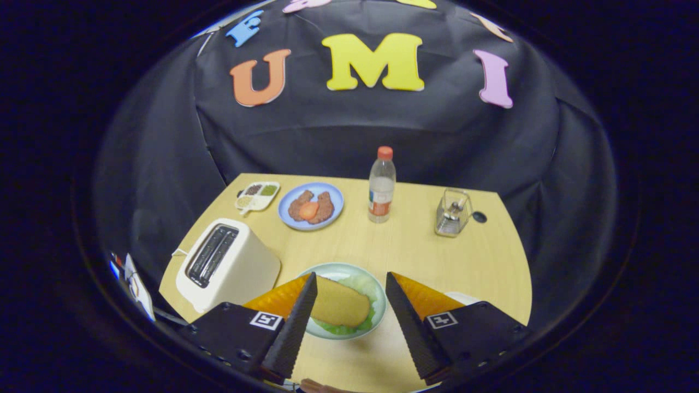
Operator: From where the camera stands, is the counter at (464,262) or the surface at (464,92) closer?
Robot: counter at (464,262)
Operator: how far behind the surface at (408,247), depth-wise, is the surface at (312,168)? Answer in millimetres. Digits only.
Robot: 357
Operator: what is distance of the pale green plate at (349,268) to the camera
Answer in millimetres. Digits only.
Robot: 343
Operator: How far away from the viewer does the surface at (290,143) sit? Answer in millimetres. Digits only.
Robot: 691
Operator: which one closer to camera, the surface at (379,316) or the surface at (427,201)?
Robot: surface at (379,316)
